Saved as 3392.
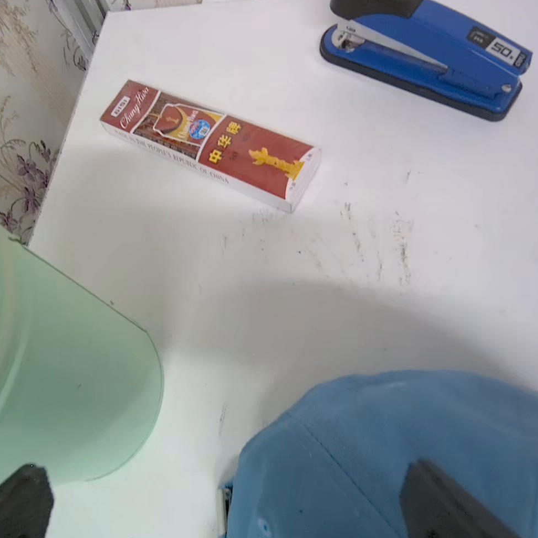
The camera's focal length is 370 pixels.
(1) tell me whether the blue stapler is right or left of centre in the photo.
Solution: right
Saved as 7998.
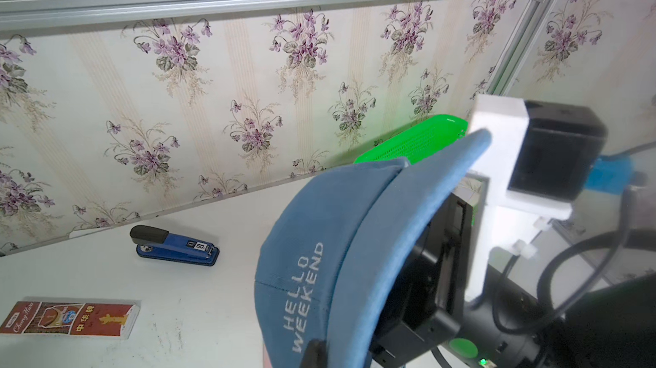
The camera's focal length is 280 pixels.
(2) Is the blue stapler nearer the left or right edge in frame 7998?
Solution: left
